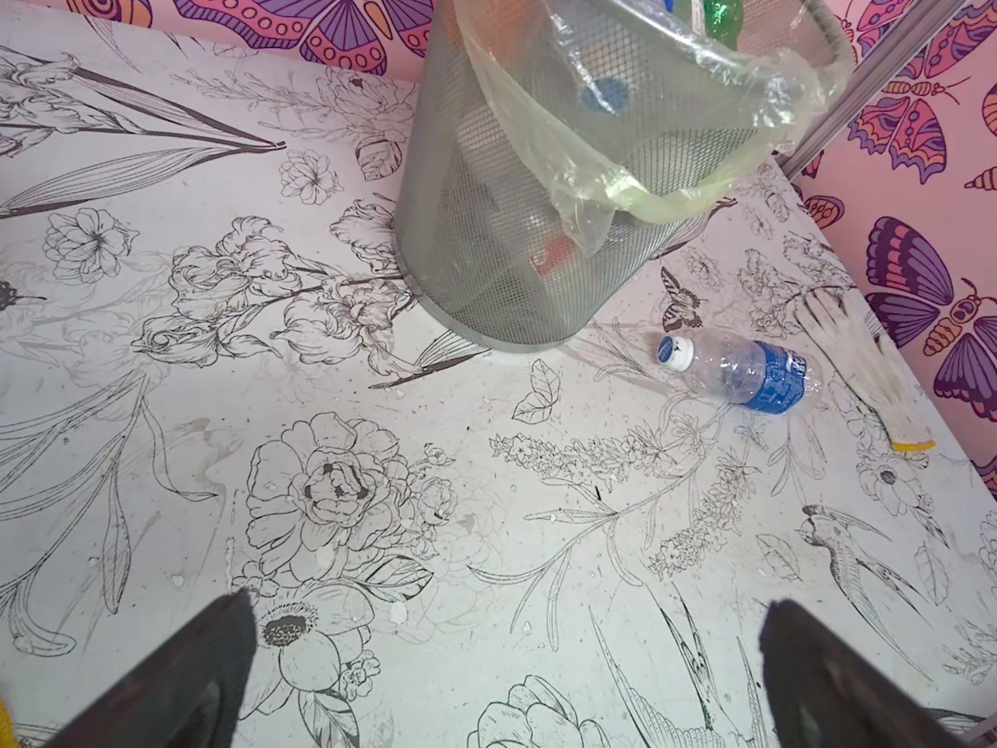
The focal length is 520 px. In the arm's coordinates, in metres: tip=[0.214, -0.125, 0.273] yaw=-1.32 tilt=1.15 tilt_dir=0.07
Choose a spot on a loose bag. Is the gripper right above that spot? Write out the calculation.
Loose bag: pixel (676, 144)
Spot straight below the gripper: (336, 711)
Gap right in the picture ~ 0.098 m
Gap up in the picture ~ 0.212 m
Picture right, in the arm's axes = (cos(yaw), sin(yaw)) = (cos(-1.32), sin(-1.32)) = (0.248, -0.969)
Picture up, in the arm's axes = (-sin(yaw), cos(yaw)) = (0.969, 0.248)
Move = gap right * picture right + gap up * picture up = 0.098 * (0.248, -0.969) + 0.212 * (0.969, 0.248) = (0.230, -0.042) m
New position = tip + move = (0.214, -0.125) + (0.230, -0.042) = (0.444, -0.167) m
Distance to move = sqrt(0.230**2 + (-0.042)**2) = 0.234 m
Lined up (within 0.02 m)? 0.234 >= 0.02, so no
